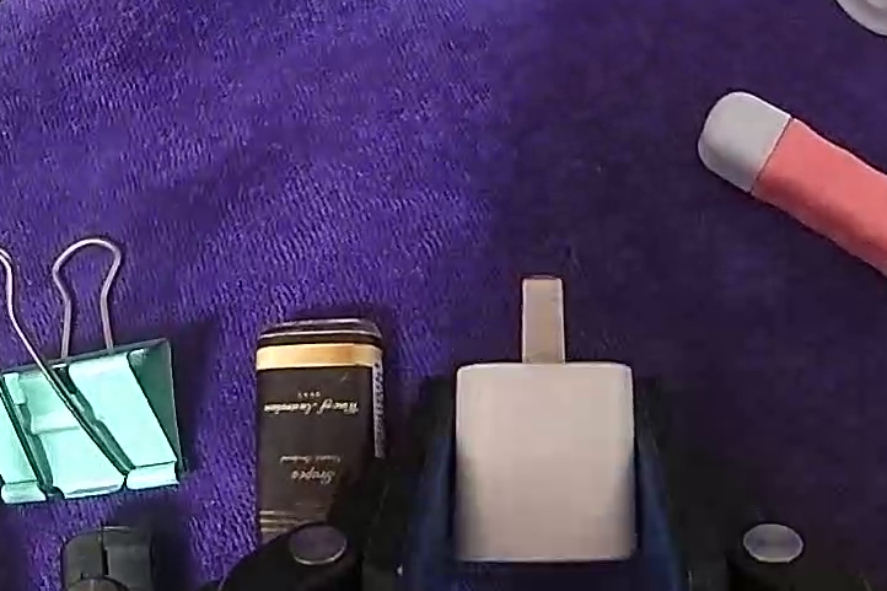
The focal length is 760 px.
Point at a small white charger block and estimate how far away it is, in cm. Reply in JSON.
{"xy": [541, 429], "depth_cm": 10.4}
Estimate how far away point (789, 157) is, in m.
0.138
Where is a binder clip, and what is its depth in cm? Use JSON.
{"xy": [76, 423], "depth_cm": 11.0}
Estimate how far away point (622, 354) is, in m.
0.133
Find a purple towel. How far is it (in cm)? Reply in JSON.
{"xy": [431, 69], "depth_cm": 16.0}
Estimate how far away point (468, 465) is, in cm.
10.2
